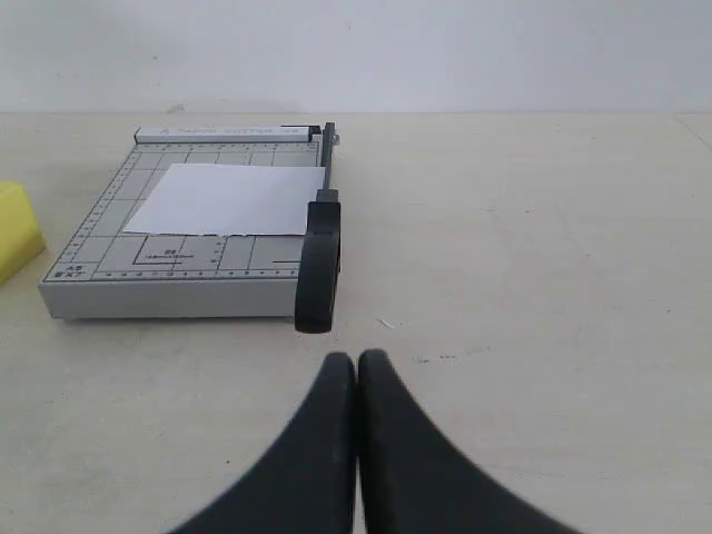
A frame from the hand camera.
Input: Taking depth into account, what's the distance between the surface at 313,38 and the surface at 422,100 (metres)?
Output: Around 0.151 m.
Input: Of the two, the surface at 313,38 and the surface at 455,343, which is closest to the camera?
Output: That's the surface at 455,343.
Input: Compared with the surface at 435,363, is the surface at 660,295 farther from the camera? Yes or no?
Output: Yes.
